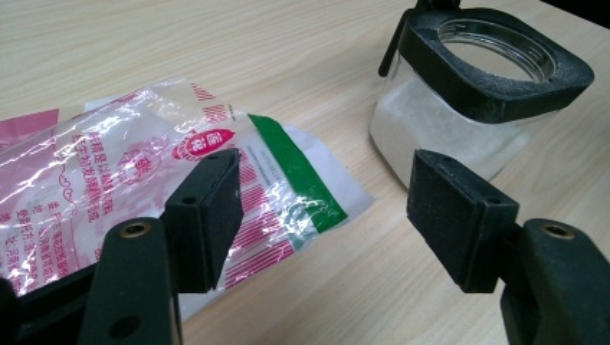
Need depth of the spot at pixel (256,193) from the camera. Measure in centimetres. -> 12.4 centimetres
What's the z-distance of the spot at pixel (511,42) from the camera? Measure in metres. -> 0.169 metres
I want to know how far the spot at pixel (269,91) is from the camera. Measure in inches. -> 9.5 inches
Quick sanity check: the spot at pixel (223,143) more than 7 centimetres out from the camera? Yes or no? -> yes
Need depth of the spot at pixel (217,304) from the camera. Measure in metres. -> 0.143 metres
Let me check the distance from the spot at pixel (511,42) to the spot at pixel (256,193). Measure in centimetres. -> 16.0 centimetres
